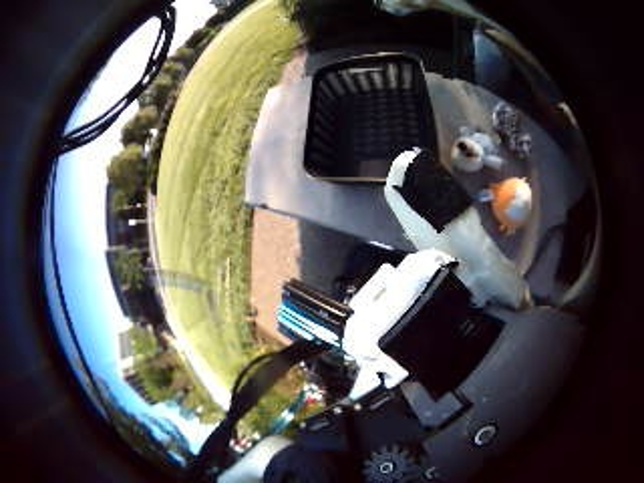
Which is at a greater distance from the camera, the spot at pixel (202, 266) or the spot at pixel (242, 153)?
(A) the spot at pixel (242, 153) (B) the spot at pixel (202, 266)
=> B
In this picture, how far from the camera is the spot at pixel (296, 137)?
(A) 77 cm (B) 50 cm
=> B
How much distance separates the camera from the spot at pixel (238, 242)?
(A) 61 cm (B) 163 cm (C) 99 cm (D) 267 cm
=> B
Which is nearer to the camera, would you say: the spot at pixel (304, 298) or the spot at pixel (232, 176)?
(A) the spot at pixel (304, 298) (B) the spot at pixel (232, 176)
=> A
